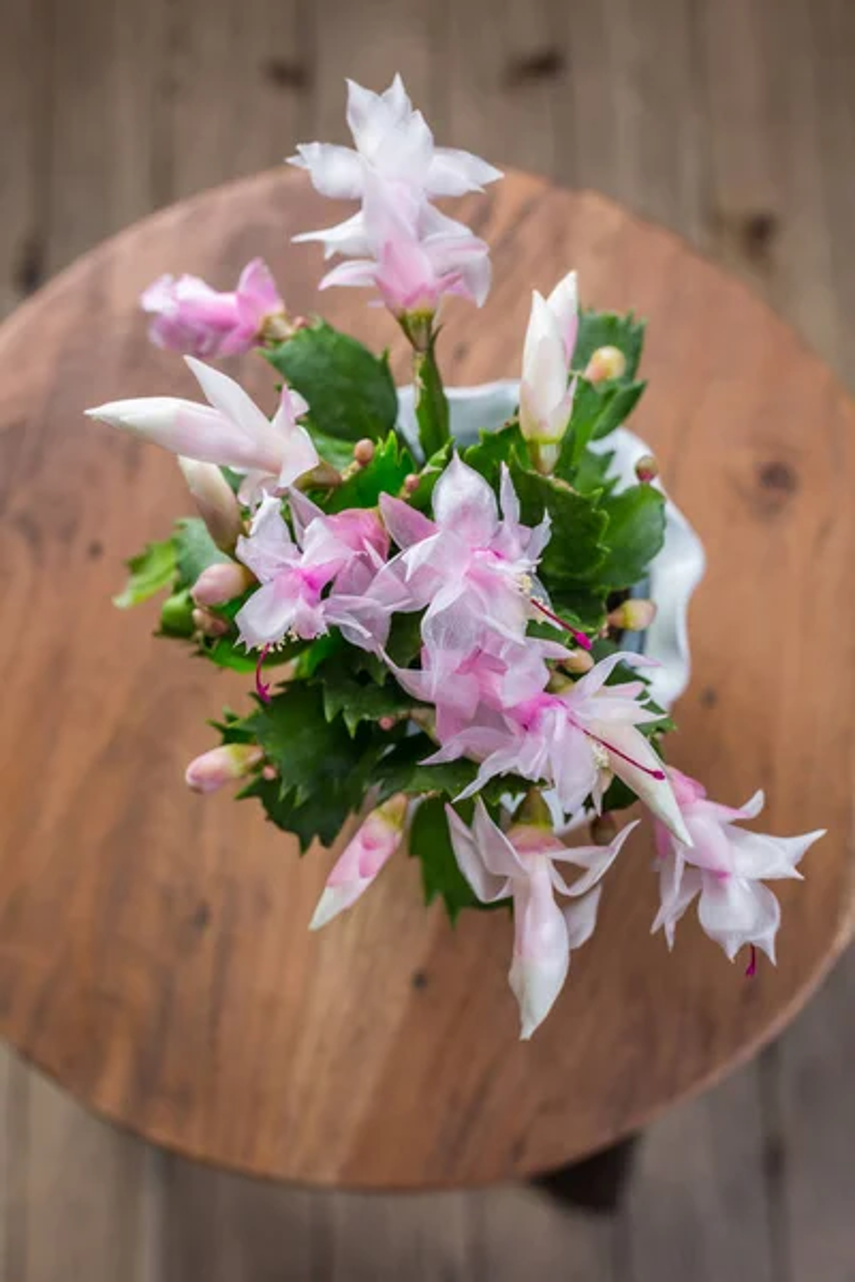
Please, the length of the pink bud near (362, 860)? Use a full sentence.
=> The estimated length of the pink bud near (362, 860) is 1.8 in.
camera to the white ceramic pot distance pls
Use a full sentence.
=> From the lens, the white ceramic pot is about 27.5 in away.
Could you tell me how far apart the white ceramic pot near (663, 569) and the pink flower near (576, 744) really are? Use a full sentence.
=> Measured in 3D, the distance from the white ceramic pot near (663, 569) to the pink flower near (576, 744) is 7.4 in.
